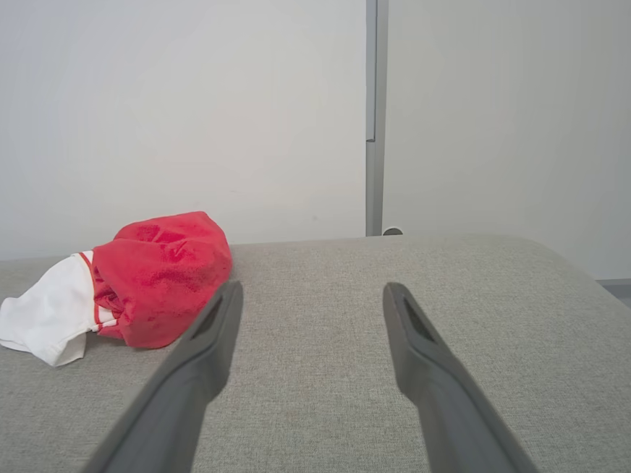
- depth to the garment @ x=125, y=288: 0.273 metres
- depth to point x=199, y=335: 0.087 metres
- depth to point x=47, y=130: 0.604 metres
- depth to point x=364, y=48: 0.572 metres
